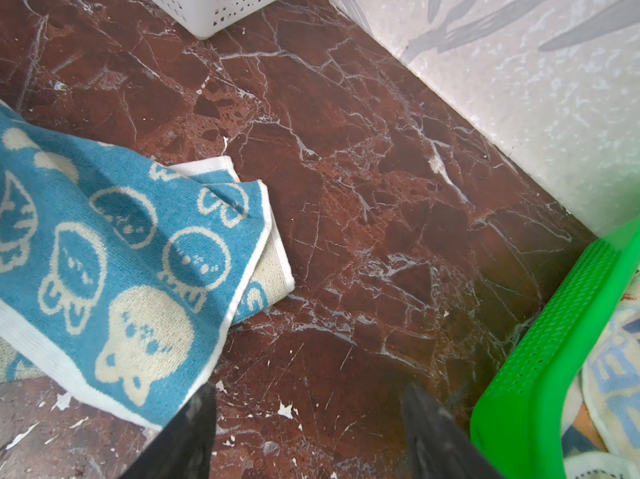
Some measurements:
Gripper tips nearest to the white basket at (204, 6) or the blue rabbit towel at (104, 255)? Closer one's the blue rabbit towel.
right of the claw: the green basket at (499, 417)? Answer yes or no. Yes
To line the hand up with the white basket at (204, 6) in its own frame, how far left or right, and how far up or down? Go 9.8 cm left and 15.2 cm up.
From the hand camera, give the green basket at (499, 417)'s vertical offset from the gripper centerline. Shift 10.8 cm down to line up.
